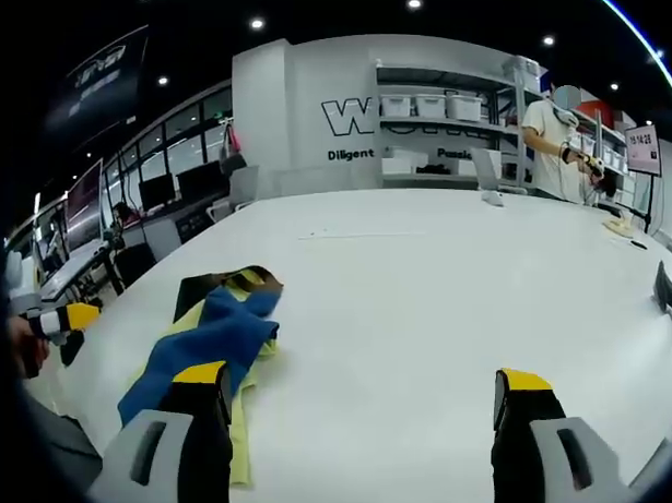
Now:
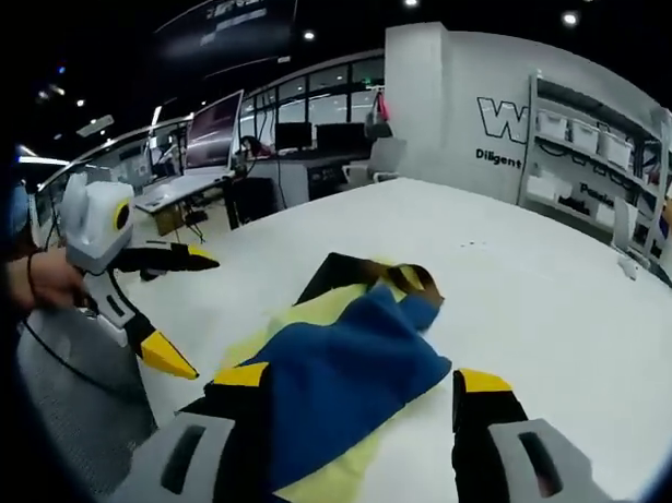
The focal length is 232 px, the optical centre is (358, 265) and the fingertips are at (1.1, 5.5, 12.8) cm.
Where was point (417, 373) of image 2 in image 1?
[246, 339]
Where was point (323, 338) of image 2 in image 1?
[179, 339]
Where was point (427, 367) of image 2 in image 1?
[253, 331]
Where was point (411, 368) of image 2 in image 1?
[239, 336]
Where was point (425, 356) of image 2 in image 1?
[250, 324]
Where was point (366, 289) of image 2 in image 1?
[207, 295]
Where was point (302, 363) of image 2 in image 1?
[169, 362]
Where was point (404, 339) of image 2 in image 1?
[230, 317]
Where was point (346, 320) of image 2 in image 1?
[200, 323]
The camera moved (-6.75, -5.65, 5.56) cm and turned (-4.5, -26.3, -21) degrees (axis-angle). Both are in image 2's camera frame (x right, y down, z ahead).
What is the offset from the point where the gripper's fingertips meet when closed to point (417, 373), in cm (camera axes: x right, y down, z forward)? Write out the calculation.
Match in image 1: (246, 339)
Lens distortion: too large to triangulate
Estimated depth ≈ 15.9 cm
Right of the camera ≈ 4.5 cm
Down from the camera ≈ 8.3 cm
From the fingertips = (right, down, depth) − fingertips = (4.5, 8.3, 15.9) − (1.1, 5.5, 12.8) = (3.4, 2.8, 3.1) cm
Between the fingers? no
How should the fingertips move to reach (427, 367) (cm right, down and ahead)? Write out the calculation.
Match in image 1: (253, 331)
Lens distortion: too large to triangulate
Estimated depth ≈ 16.0 cm
Right of the camera ≈ 5.3 cm
Down from the camera ≈ 7.8 cm
From the fingertips = (right, down, depth) − fingertips = (5.3, 7.8, 16.0) − (1.1, 5.5, 12.8) = (4.2, 2.3, 3.2) cm
Between the fingers? no
